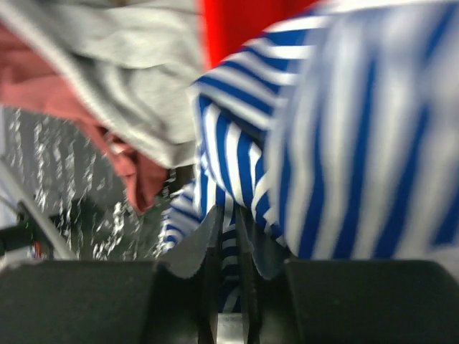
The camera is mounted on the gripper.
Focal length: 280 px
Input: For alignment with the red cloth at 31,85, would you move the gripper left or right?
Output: left
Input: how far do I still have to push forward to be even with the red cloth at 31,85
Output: 195 millimetres
